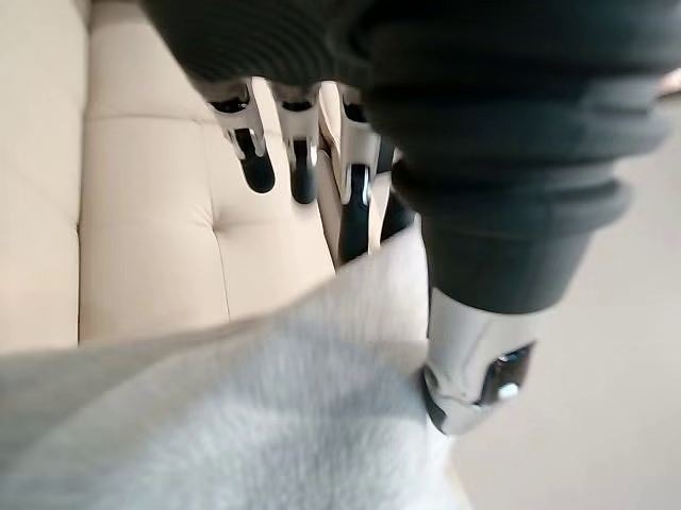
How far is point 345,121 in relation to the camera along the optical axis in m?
0.153

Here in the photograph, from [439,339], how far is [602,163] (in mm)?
51

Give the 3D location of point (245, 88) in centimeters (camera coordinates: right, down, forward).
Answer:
(-3.4, -5.8, 10.6)

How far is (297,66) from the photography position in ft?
0.218

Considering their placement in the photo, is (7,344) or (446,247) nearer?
(446,247)

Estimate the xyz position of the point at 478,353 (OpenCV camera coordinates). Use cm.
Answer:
(3.1, 2.1, 7.8)

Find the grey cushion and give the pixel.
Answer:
(234, 426)

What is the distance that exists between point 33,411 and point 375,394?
17.0 centimetres

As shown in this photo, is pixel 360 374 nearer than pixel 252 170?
Yes

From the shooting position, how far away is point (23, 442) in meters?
0.146

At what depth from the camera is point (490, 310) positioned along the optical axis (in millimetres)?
67

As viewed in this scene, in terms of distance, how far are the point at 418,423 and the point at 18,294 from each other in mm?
475

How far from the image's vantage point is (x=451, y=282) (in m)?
0.068

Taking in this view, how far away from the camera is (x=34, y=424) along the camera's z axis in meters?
0.152

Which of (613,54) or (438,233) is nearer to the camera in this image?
(613,54)

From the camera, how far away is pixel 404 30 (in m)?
0.047

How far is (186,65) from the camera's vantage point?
75 mm

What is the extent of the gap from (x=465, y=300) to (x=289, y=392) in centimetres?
10.2
